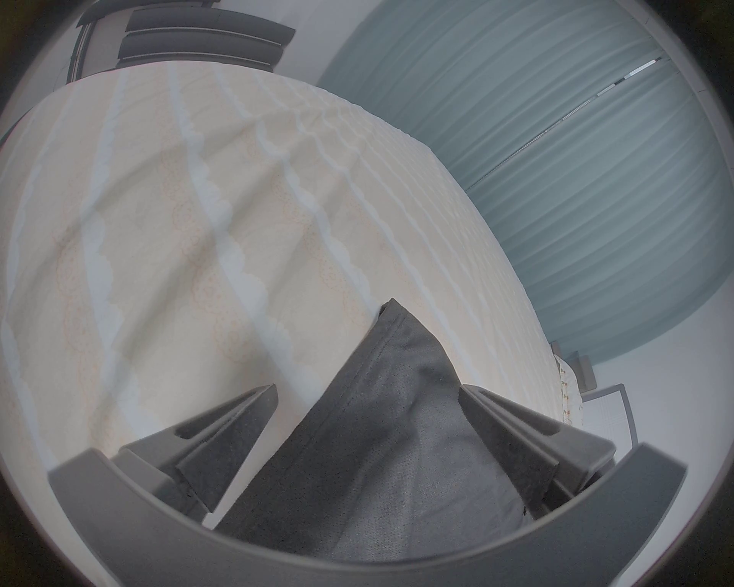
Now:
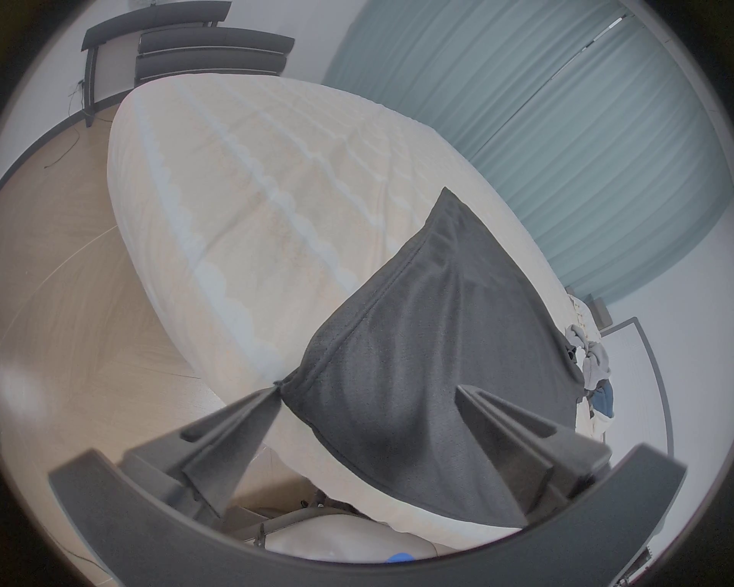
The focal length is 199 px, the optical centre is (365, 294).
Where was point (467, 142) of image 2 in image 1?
[467, 169]
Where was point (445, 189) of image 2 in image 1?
[390, 289]
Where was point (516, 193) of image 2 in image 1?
[514, 234]
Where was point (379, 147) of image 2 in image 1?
[226, 185]
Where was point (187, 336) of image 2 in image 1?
out of view
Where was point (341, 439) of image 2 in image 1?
out of view
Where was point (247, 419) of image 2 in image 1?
on the gripper
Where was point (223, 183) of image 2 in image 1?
out of view
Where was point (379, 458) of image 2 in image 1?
out of view
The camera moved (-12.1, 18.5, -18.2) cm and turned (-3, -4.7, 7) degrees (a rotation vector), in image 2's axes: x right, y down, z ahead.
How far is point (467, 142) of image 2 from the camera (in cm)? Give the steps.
In image 1: (467, 169)
Lens distortion: too large to triangulate
Depth: about 112.6 cm
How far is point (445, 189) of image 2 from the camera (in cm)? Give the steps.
In image 1: (390, 289)
Lens distortion: too large to triangulate
Depth: about 33.8 cm
